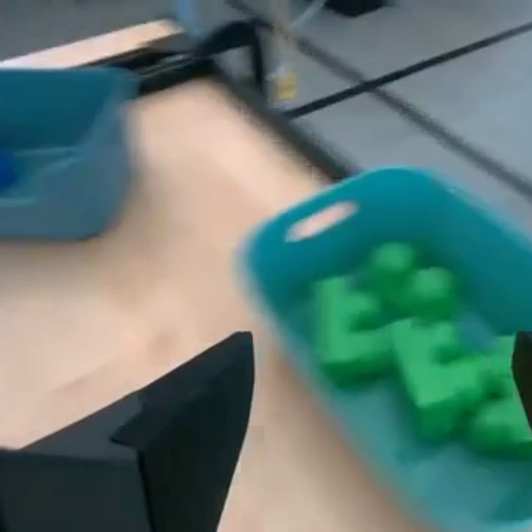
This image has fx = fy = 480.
Would the jaws have to travel up or down in the wrist-cam image to be aimed directly at the teal bin at pixel <45, 113>?
Options: down | up
Answer:
up
What is the depth value of the teal bin at pixel <45, 113>?
Options: 21.4 centimetres | 10.9 centimetres | 82.6 centimetres | 42.1 centimetres
Answer:
42.1 centimetres
Is the green block at pixel <353, 345> inside 7 centimetres of the manipulator's finger tips?
Options: Yes | No
Answer:
No
left or right to line up w/ the teal bin at pixel <45, 113>?
Options: left | right
Answer:
left
